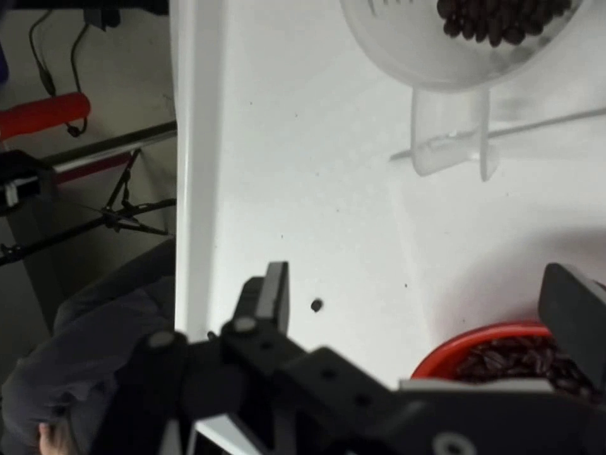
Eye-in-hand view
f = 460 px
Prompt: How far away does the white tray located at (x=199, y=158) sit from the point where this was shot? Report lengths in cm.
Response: 33.0 cm or so.

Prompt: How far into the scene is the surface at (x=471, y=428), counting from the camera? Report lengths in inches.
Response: The depth is 3.2 in.

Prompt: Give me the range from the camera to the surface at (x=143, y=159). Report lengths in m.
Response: I'd estimate 1.637 m.

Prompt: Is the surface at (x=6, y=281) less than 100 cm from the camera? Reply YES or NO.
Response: NO.

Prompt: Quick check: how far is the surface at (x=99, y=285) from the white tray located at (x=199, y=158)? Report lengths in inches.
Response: roughly 33.3 in

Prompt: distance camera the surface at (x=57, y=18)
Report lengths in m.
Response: It's roughly 1.636 m from the lens.

